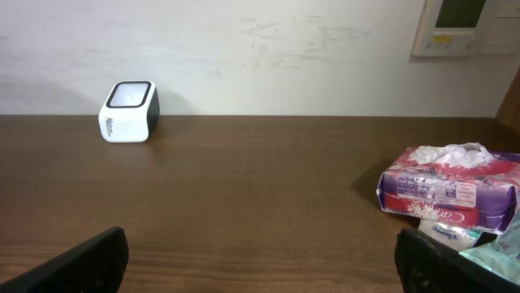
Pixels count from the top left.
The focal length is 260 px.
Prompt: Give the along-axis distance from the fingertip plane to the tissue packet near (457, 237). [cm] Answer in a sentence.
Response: The tissue packet near (457, 237) is 14.6 cm ahead.

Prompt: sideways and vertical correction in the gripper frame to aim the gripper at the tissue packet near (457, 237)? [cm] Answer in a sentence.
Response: Go 21.6 cm right and 13.6 cm down.

